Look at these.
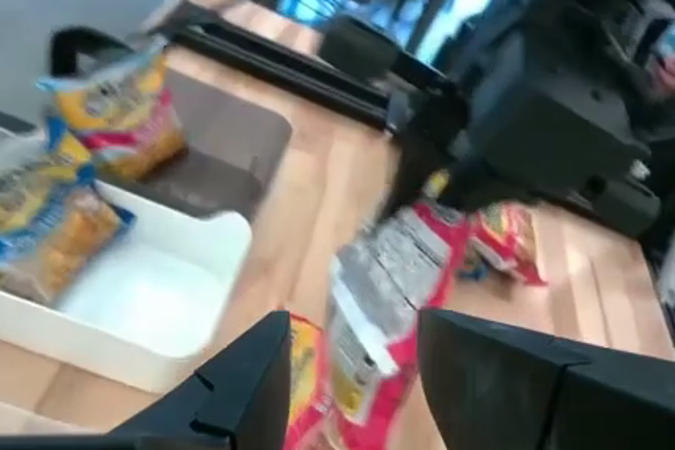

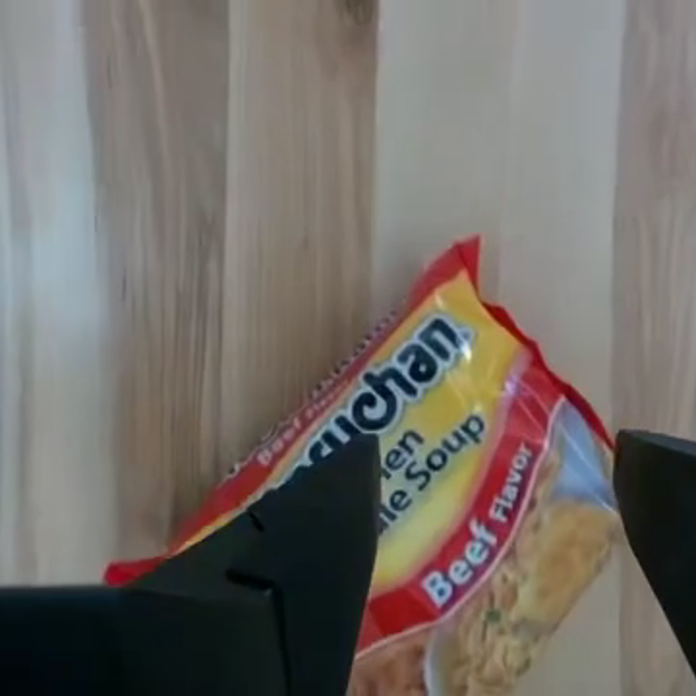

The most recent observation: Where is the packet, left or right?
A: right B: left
A
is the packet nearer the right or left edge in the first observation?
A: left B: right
A
